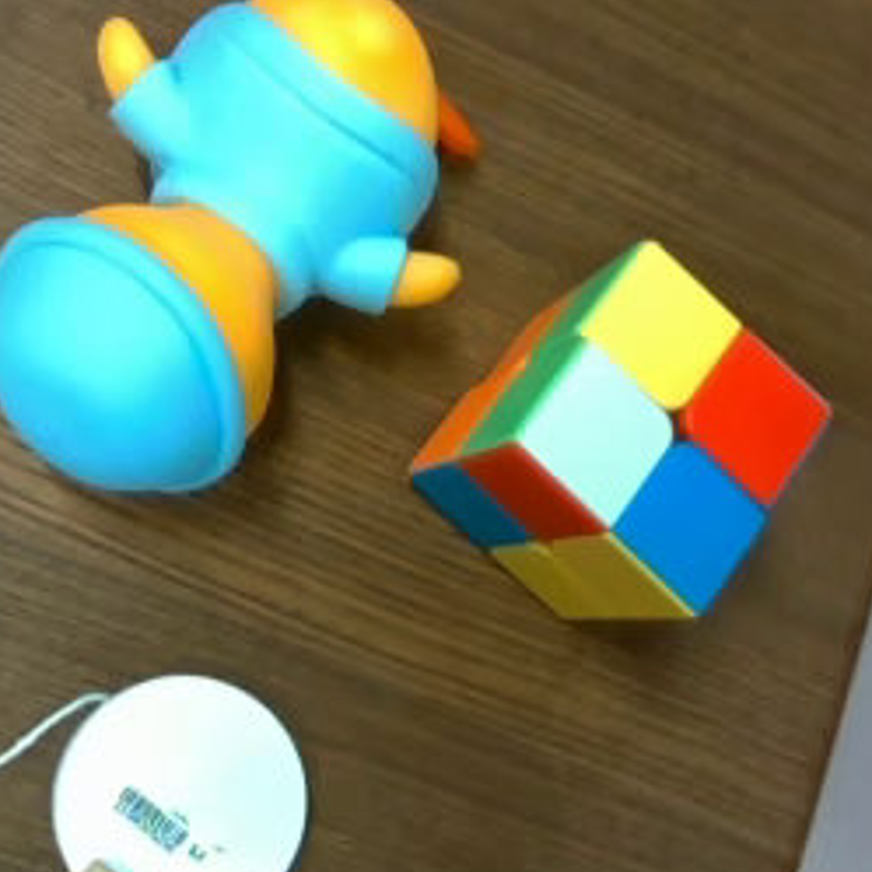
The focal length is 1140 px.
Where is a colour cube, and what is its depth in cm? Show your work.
Position in the image: (607, 464)
Edge pixels: (520, 575), (740, 330)
Span in the image = sqrt((740 - 520)^2 + (575 - 330)^2) = 329 px
Physical span ≈ 6.4 cm
Distance from the camera = focal length * physical span / span in the image = 1140 * 6.4 / 329 = 22.2 cm
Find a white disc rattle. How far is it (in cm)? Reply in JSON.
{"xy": [180, 789], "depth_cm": 22.1}
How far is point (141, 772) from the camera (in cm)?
21.9
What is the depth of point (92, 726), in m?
0.217
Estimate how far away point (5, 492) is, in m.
0.224
